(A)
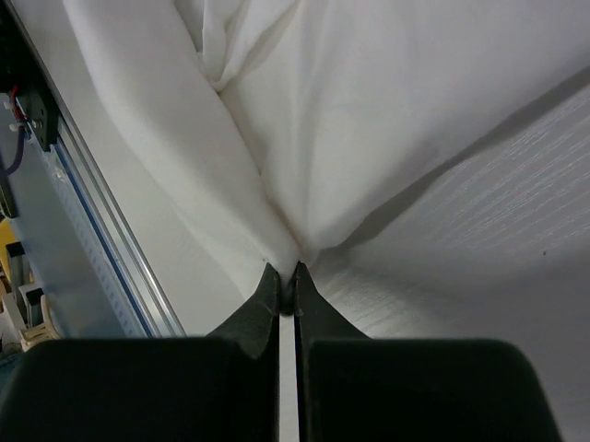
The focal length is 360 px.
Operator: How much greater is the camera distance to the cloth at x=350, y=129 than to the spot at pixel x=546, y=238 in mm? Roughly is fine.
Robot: That's about 31 mm.
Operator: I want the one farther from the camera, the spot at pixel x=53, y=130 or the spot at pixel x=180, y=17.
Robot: Probably the spot at pixel x=53, y=130.
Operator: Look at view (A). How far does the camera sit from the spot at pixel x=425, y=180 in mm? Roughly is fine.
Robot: That's 115 mm.
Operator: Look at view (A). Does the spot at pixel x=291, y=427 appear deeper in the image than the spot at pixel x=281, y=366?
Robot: Yes
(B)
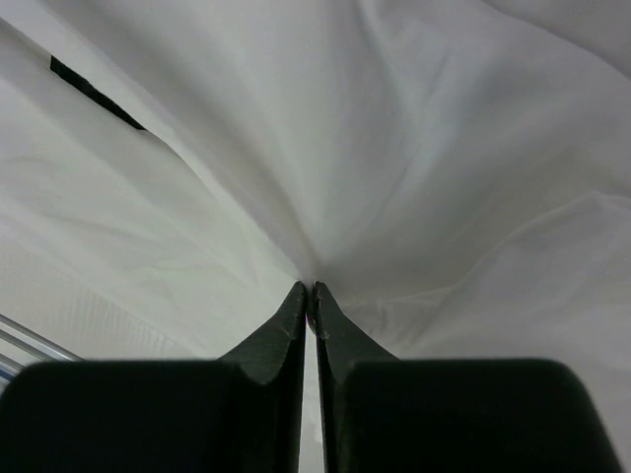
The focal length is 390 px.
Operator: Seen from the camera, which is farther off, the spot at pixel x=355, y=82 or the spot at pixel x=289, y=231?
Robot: Looks like the spot at pixel x=289, y=231.
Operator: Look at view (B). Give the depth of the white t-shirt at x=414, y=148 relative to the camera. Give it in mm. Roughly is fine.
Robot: Roughly 132 mm from the viewpoint.
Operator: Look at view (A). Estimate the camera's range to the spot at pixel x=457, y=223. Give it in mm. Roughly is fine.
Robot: Close to 111 mm.
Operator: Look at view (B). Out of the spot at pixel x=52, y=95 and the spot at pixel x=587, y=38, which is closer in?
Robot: The spot at pixel x=587, y=38 is nearer.
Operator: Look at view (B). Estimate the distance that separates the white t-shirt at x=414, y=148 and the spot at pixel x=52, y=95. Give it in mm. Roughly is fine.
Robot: 148 mm
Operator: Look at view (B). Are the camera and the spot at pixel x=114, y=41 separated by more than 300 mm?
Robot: No
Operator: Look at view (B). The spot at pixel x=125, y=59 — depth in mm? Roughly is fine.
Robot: Around 144 mm.
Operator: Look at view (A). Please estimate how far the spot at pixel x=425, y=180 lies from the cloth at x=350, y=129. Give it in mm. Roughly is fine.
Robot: Approximately 32 mm.
